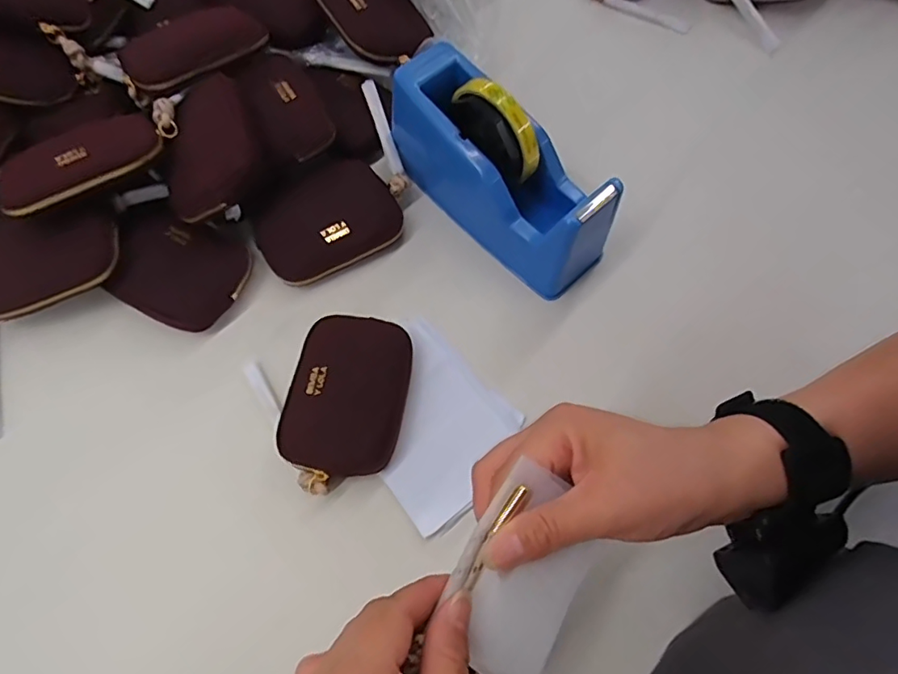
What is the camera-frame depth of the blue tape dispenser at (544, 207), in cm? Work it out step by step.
Edges: (393, 87), (601, 255)
Physical size across the view ≈ 21.1 cm
Size in pixels = √((601 − 393)² + (255 − 87)²) = 267 px
Focal length ≈ 540 px
Depth = focal length × physical size ÷ size in pixels = 540 × 21.1 ÷ 267 = 42.7 cm
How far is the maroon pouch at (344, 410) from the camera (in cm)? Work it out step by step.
Edges: (369, 317), (324, 486)
Physical size across the view ≈ 12.6 cm
Size in pixels = √((369 − 324)² + (486 − 317)²) = 175 px
Depth = focal length × physical size ÷ size in pixels = 540 × 12.6 ÷ 175 = 38.9 cm
